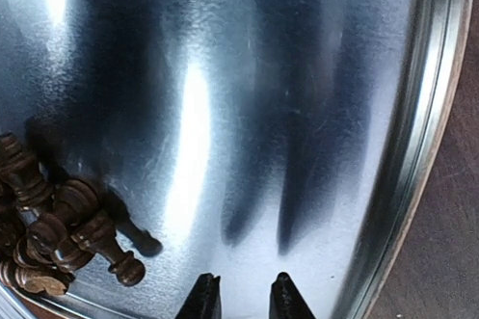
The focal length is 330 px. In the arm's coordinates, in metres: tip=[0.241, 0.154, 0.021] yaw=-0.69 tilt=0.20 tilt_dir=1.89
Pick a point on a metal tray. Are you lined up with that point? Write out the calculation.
Metal tray: pixel (237, 58)
Going straight down, the gripper lands at: (250, 260)
Error right in the image ≈ -0.003 m
Error up in the image ≈ 0.068 m
Image right, in the arm's axes = (cos(yaw), sin(yaw)) = (cos(-0.69), sin(-0.69)) = (0.771, -0.637)
Image up, in the arm's axes = (-sin(yaw), cos(yaw)) = (0.637, 0.771)
Move = error right × image right + error up × image up = -0.003 × (0.771, -0.637) + 0.068 × (0.637, 0.771) = (0.041, 0.054) m
Target = tip + move = (0.241, 0.154) + (0.041, 0.054) = (0.282, 0.208) m
Distance to move = √(0.041² + 0.054²) = 0.068 m
Lined up (within 0.02 m)? 0.068 ≥ 0.02, so no
